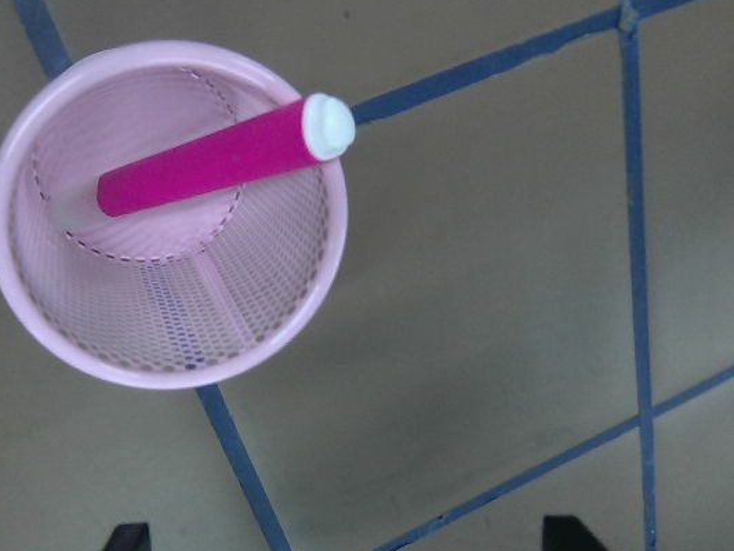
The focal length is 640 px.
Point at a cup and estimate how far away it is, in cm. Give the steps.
Location: (44, 323)
Endpoints: (166, 42), (166, 388)
Apparent size = 388 - 42 = 346 px
Real size ~ 8.9 cm
Depth = focal length * real size / apparent size = 640 * 8.9 / 346 = 16.5 cm
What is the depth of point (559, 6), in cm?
27.5
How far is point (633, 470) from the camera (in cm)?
41.9
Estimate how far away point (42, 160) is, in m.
0.229
